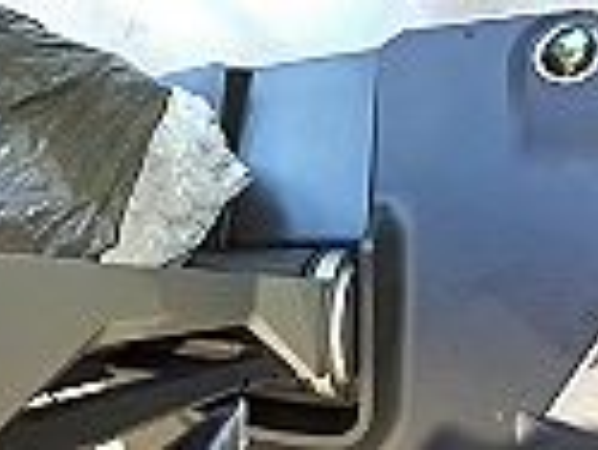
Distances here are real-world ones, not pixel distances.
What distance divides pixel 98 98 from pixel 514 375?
0.403m

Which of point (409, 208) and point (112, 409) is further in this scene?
point (409, 208)

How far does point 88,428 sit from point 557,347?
1.117 ft

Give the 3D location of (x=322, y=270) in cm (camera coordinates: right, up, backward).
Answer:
(1.9, -3.6, -34.2)

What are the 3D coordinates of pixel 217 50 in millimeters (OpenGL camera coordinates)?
(-152, 329, -821)

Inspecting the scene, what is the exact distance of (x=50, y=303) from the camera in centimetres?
16.7

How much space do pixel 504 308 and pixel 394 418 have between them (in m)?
0.138

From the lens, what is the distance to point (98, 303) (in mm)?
182

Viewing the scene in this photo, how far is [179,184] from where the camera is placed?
38.5 centimetres

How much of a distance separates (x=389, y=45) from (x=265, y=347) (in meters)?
0.331

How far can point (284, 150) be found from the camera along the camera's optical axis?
0.516 meters

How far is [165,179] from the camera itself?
0.368 meters

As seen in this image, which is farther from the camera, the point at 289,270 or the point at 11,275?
the point at 289,270

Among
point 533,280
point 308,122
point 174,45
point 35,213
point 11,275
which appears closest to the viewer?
point 11,275

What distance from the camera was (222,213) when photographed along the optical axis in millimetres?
516

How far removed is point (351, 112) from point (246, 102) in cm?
14.8

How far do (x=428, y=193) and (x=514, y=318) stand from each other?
13.4cm

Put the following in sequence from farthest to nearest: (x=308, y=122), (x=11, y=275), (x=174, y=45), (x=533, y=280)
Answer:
(x=174, y=45) > (x=308, y=122) > (x=533, y=280) > (x=11, y=275)

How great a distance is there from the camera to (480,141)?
0.394 m

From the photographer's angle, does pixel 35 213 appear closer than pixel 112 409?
No

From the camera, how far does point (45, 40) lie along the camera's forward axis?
33.7cm

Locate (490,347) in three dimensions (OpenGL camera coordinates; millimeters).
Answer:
(166, -106, -365)

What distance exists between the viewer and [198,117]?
16.53 inches
